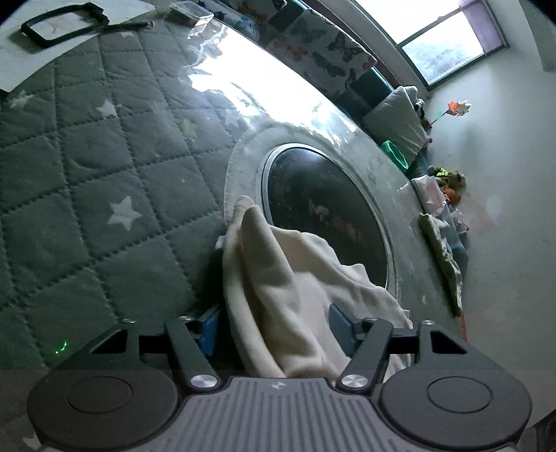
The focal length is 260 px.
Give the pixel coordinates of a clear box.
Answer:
(191, 12)

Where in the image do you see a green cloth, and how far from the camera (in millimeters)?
[441,250], 565 millimeters

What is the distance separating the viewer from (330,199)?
1.080 feet

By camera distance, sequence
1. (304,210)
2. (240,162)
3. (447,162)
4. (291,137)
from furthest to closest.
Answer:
(447,162) > (291,137) > (304,210) > (240,162)

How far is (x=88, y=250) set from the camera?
0.123 m

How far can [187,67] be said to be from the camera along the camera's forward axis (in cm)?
23.9

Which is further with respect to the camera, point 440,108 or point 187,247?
point 440,108

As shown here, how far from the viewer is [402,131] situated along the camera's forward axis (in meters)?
1.744

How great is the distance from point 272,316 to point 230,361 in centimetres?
4.3

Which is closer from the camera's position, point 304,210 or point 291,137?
point 304,210

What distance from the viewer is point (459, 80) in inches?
74.53

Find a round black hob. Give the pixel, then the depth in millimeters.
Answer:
(323, 208), 309 millimeters

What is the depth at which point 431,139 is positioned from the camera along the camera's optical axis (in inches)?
80.66

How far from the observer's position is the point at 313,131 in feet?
1.226

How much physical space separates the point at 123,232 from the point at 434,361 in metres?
0.172

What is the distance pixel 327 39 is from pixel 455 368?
5.986 ft

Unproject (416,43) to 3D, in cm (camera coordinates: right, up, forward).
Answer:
(142.5, 209.7, 177.7)

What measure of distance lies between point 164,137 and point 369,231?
11.84 inches

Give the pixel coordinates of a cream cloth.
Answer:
(295, 271)

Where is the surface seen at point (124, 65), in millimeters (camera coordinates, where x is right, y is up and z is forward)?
(-157, 182, 178)

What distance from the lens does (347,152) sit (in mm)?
432
